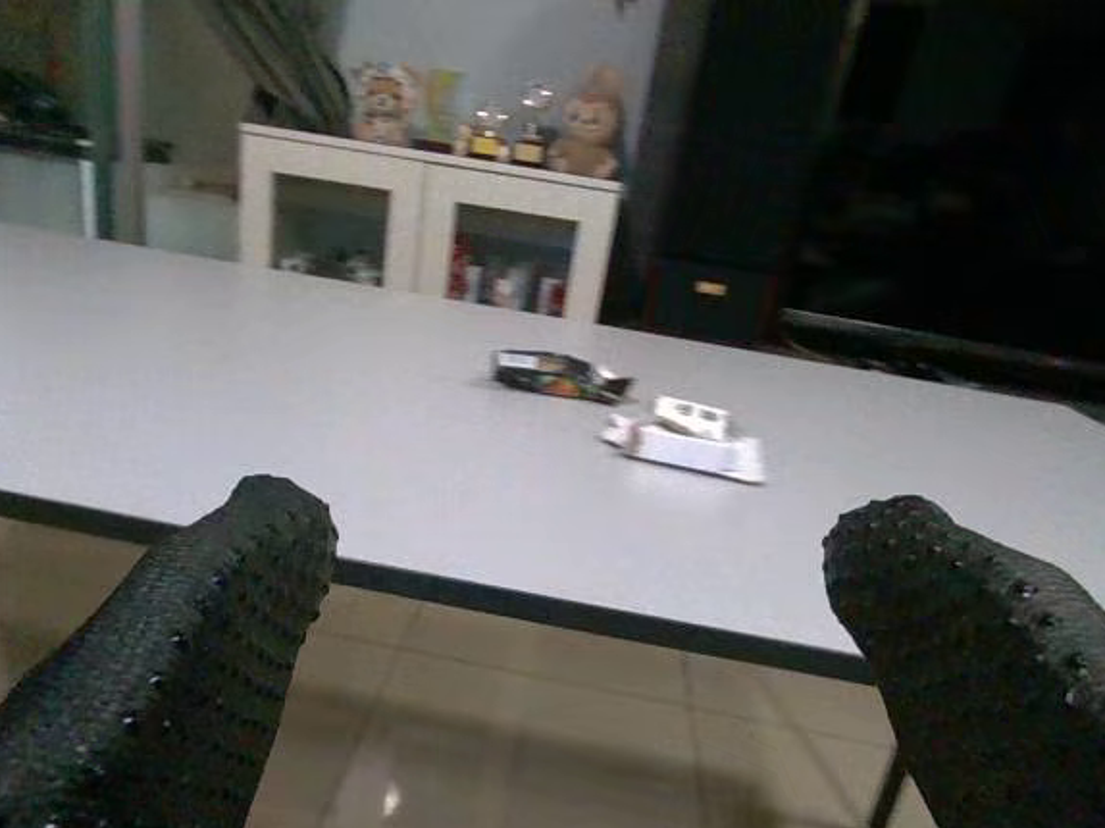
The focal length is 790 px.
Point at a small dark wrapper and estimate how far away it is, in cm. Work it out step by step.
Position in the image: (534, 370)
Edges: (494, 364), (629, 386)
Apparent size = √((629 - 494)² + (386 - 364)²) = 137 px
Actual size ≈ 12.0 cm
Distance from the camera = focal length × actual size / apparent size = 790 × 12.0 / 137 = 69.2 cm
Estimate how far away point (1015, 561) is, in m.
0.078
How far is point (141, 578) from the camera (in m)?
0.072
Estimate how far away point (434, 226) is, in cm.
148.7
